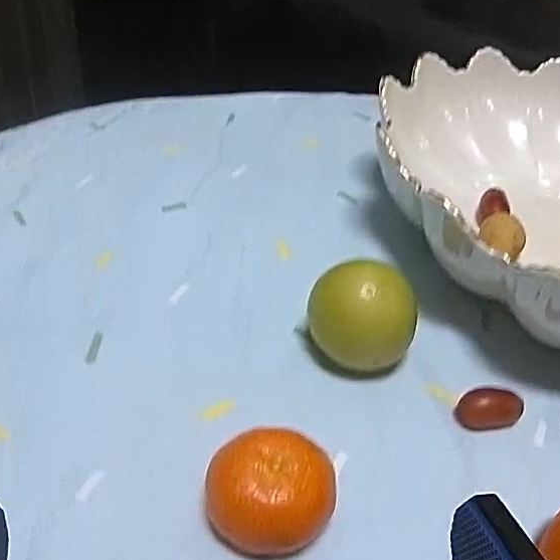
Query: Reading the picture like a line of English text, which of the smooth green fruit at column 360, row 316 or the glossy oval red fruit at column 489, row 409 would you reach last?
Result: the glossy oval red fruit
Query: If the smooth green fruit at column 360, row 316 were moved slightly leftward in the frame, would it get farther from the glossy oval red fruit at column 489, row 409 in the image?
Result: yes
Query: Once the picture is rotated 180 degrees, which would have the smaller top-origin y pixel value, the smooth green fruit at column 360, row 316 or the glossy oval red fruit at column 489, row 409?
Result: the glossy oval red fruit
